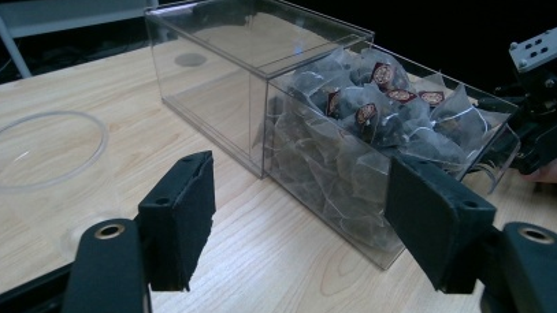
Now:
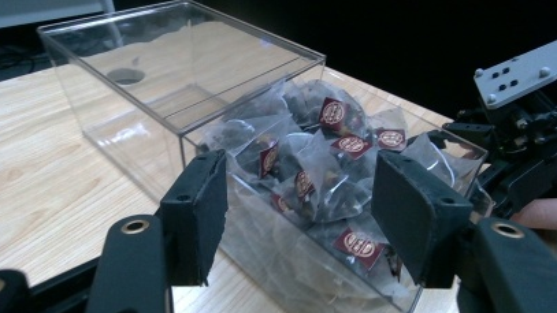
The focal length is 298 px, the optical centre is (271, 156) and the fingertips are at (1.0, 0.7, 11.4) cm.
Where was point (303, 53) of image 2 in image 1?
[354, 32]
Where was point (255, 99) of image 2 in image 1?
[319, 60]
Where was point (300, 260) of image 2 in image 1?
[359, 174]
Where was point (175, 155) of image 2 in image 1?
[258, 100]
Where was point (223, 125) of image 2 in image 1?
[297, 76]
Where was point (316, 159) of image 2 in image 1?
[373, 100]
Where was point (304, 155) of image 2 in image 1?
[363, 97]
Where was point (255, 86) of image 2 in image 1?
[317, 53]
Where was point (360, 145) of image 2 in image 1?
[407, 96]
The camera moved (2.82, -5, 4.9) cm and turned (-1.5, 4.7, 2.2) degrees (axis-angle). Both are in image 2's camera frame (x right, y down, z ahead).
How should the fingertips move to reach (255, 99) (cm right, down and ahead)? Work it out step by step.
In image 1: (319, 60)
Lens distortion: small
Without the rotation = (319, 60) rotated by (1.5, -4.7, -2.2) degrees = (291, 51)
Disparity in y = 51 - 99 = -48 px
Pixels from centre = 51 - 156 = -105 px
Depth = (focal length * move down - pixels from centre * move ahead) / disparity = (298 * (-5) - (-105) * 4.9) / (-48) = (-1490 - (-514.5)) / (-48) = -975.5 / (-48) = 20.3 cm
Right of the camera = (x - centre x) * depth / focal length = (255 - 271) * 20.3 / 298 = -1.1 cm
Down from the camera = (y - centre y) * depth / focal length = (99 - 156) * 20.3 / 298 = -3.9 cm
Offset = (right, down, depth) - fingertips = (-1.1, -3.9, 20.3) - (1.0, 0.7, 11.4) = (-2.1, -4.6, 8.9) cm
If I closed now, would that point be between the fingertips? no
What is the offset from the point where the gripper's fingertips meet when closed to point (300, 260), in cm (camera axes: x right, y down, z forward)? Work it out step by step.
In image 1: (359, 174)
Lens distortion: small
Without the rotation = (359, 174) rotated by (1.5, -4.7, -2.2) degrees = (333, 163)
Disparity in y = 163 - 260 = -97 px
Pixels from centre = 163 - 156 = 7 px
Depth = (focal length * move down - pixels from centre * move ahead) / disparity = (298 * (-5) - 7 * 4.9) / (-97) = (-1490 - 34.3) / (-97) = -1524.3 / (-97) = 15.7 cm
Right of the camera = (x - centre x) * depth / focal length = (300 - 271) * 15.7 / 298 = 1.5 cm
Down from the camera = (y - centre y) * depth / focal length = (260 - 156) * 15.7 / 298 = 5.5 cm
Offset = (right, down, depth) - fingertips = (1.5, 5.5, 15.7) - (1.0, 0.7, 11.4) = (0.5, 4.8, 4.3) cm
If I closed now, would that point be between the fingertips? no
